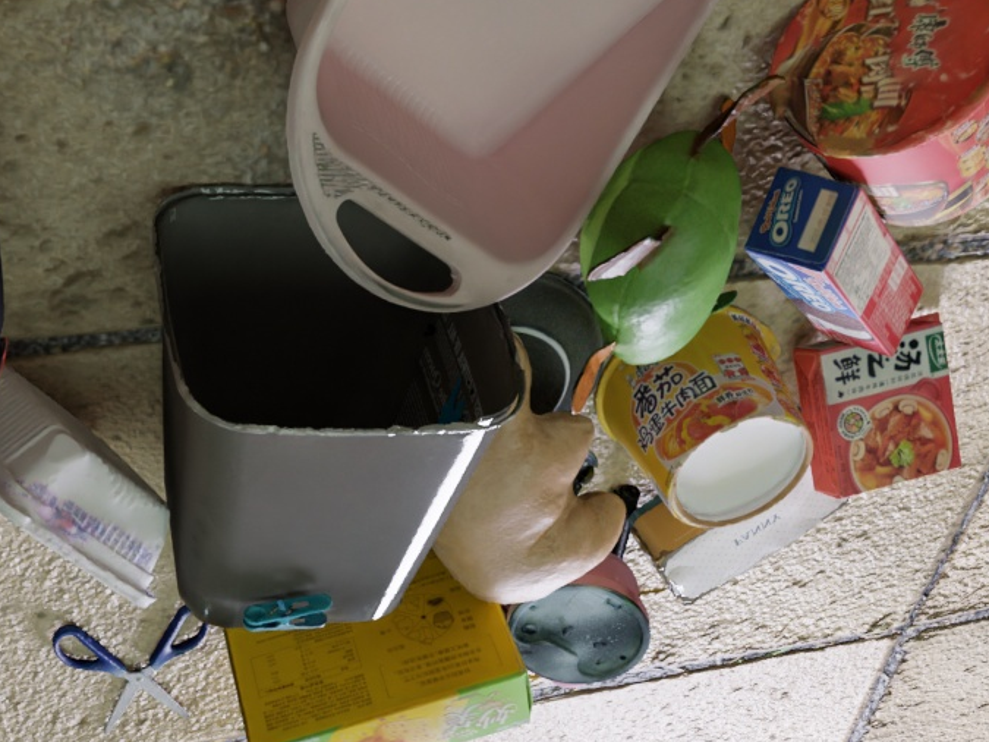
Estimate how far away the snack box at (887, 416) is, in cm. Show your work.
Opposite edges: (826, 341), (854, 495)
Physical size ≈ 11.8 cm
Size in pixels = √((854 − 826)² + (495 − 341)²) = 157 px
Focal length ≈ 1340 px
Depth = focal length × physical size ÷ size in pixels = 1340 × 11.8 ÷ 157 = 100.7 cm
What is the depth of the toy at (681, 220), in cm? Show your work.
Opposite edges: (785, 80), (600, 356)
Physical size ≈ 20.2 cm
Size in pixels = √((785 − 600)² + (356 − 80)²) = 332 px
Depth = focal length × physical size ÷ size in pixels = 1340 × 20.2 ÷ 332 = 81.5 cm
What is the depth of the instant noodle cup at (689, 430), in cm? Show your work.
Opposite edges: (679, 350), (755, 515)
Physical size ≈ 13.1 cm
Size in pixels = √((755 − 679)² + (515 − 350)²) = 182 px
Depth = focal length × physical size ÷ size in pixels = 1340 × 13.1 ÷ 182 = 96.5 cm
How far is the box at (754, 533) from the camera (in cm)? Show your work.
Opposite edges: (643, 546), (811, 443)
Physical size ≈ 15.8 cm
Size in pixels = √((811 − 643)² + (546 − 443)²) = 197 px
Depth = focal length × physical size ÷ size in pixels = 1340 × 15.8 ÷ 197 = 107.5 cm
